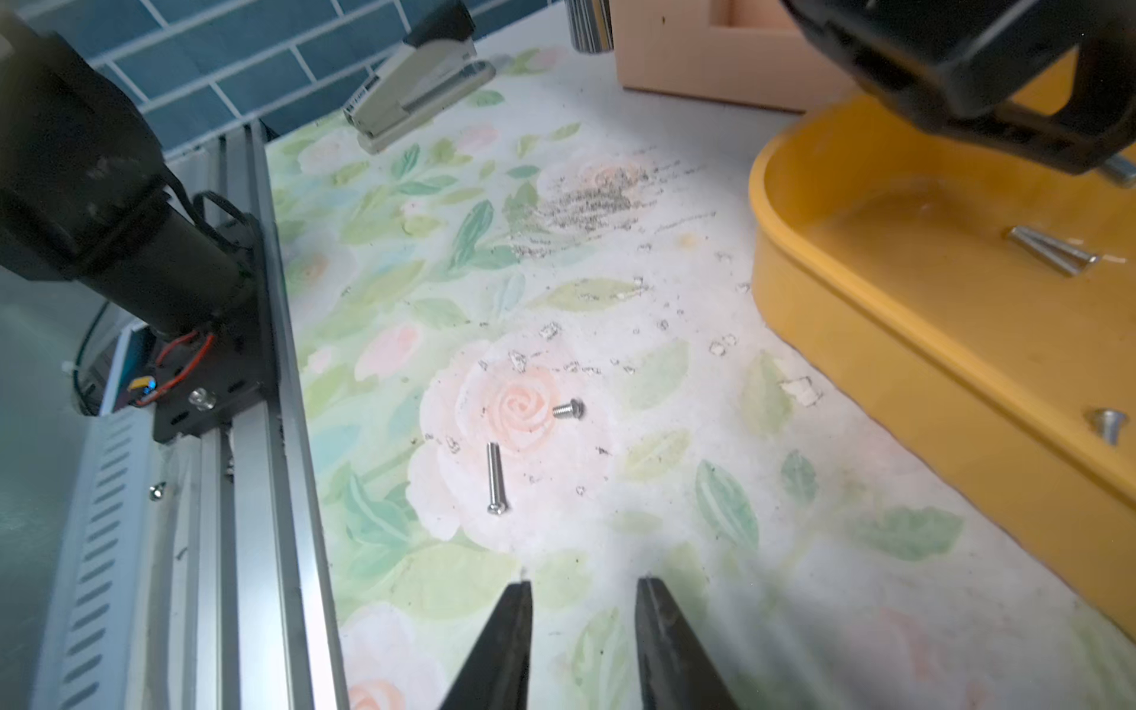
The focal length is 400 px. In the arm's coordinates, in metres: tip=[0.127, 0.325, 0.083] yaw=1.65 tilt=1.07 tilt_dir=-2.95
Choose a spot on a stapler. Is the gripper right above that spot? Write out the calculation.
Stapler: pixel (425, 80)
Spot straight below the gripper: (612, 619)
Offset right in the picture ≈ -0.158 m
Offset up in the picture ≈ 0.412 m
Picture right, in the arm's axes = (cos(yaw), sin(yaw)) = (cos(1.65), sin(1.65)) = (-0.079, 0.997)
Picture up, in the arm's axes = (-sin(yaw), cos(yaw)) = (-0.997, -0.079)
Move = offset right · picture right + offset up · picture up = -0.158 · (-0.079, 0.997) + 0.412 · (-0.997, -0.079) = (-0.398, -0.190) m
Goal = tip + move = (0.127, 0.325) + (-0.398, -0.190) = (-0.271, 0.135) m
Distance to move = √((-0.398)² + (-0.190)²) = 0.441 m
Lined up (within 0.02 m)? 0.441 ≥ 0.02, so no
